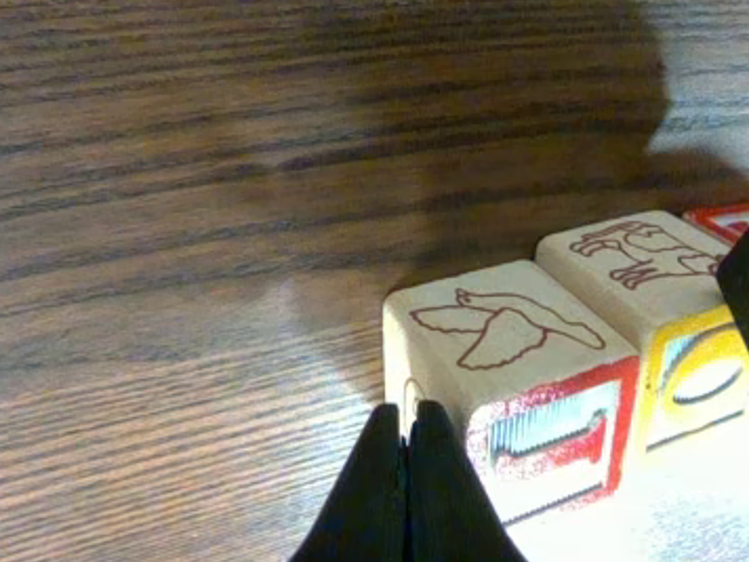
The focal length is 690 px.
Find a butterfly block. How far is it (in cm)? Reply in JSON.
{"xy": [499, 346], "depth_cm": 10.3}
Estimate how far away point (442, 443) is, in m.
0.08
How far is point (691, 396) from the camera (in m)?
0.11
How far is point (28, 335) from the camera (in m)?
0.09
